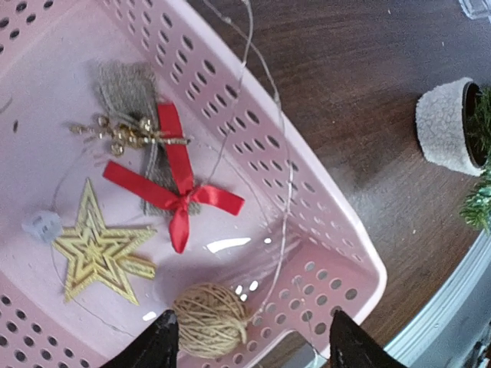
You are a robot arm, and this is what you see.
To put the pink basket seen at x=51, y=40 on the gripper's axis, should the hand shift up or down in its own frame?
up
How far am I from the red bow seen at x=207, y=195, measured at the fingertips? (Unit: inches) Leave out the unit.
3.6
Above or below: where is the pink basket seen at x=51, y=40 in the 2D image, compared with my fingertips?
above
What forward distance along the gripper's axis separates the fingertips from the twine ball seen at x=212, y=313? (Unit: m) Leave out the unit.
0.037
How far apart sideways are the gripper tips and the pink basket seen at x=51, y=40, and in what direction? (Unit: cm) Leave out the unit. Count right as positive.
-14.2
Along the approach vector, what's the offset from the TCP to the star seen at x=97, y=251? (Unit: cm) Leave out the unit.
5.7
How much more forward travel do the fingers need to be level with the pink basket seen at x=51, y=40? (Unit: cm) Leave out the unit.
8.9
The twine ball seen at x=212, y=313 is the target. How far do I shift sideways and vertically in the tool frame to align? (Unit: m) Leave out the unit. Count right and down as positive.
-0.026, 0.040
